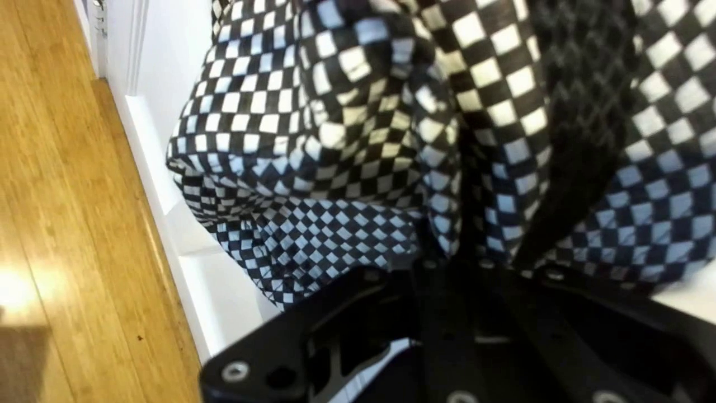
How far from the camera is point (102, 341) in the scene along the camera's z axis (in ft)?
3.542

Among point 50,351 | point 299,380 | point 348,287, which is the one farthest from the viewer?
point 50,351

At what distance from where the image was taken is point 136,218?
3.841ft

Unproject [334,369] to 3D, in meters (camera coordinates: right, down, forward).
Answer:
(-0.007, 0.043, 0.107)

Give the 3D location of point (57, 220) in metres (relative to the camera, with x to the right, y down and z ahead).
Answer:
(-0.793, 0.042, 1.072)

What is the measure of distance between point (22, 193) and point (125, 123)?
0.988 ft

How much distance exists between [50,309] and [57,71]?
0.641 m

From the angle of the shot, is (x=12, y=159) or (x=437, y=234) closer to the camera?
(x=437, y=234)

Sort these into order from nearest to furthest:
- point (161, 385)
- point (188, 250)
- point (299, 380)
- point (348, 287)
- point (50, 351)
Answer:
point (299, 380)
point (348, 287)
point (188, 250)
point (50, 351)
point (161, 385)

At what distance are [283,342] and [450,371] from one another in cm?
3.8

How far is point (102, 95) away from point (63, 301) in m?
0.577

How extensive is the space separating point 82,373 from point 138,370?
12.7 centimetres

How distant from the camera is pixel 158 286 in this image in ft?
3.835

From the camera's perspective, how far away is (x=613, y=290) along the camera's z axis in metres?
0.112

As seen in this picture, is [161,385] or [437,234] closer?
[437,234]

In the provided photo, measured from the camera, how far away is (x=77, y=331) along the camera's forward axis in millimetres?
1055

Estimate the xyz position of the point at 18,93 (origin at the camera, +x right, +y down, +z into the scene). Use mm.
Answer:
(-897, -291, 1073)

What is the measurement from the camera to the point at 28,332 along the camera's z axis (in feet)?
3.296

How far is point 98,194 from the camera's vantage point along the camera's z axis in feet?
3.712

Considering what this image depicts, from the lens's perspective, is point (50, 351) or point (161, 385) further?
point (161, 385)

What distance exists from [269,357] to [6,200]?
1273mm

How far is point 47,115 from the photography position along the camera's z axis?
1100 millimetres

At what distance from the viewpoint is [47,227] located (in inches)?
41.67
